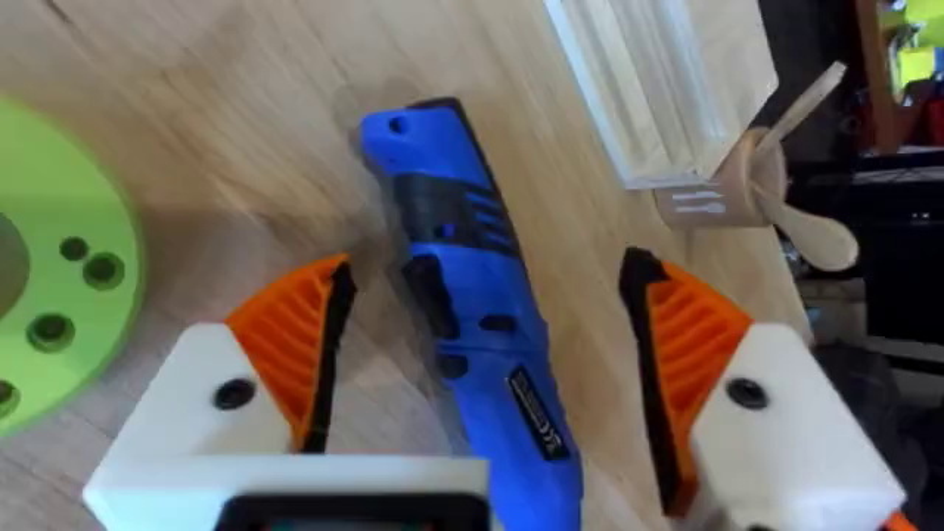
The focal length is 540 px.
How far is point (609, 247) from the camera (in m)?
0.319
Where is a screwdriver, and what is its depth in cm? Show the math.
Position in the image: (465, 311)
Edges: (432, 336), (534, 301)
Span in the image = sqrt((534 - 432)^2 + (336 - 301)^2) = 108 px
True span: about 4.2 cm
Depth = focal length * true span / span in the image = 540 * 4.2 / 108 = 21.0 cm
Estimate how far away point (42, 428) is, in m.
0.152
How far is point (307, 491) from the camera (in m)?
0.093
